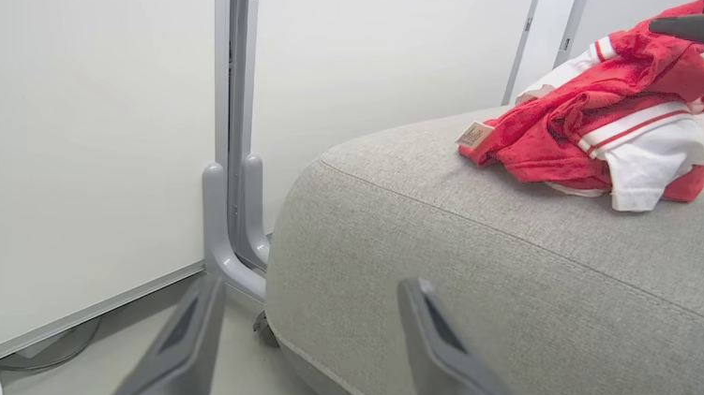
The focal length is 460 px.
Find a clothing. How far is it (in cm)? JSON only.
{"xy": [600, 134], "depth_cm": 34.1}
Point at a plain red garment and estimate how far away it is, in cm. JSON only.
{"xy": [658, 71], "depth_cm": 33.4}
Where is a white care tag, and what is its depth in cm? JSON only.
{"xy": [479, 129], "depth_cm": 42.0}
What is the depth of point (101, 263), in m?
0.610
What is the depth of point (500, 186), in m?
0.388
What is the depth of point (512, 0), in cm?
119.8
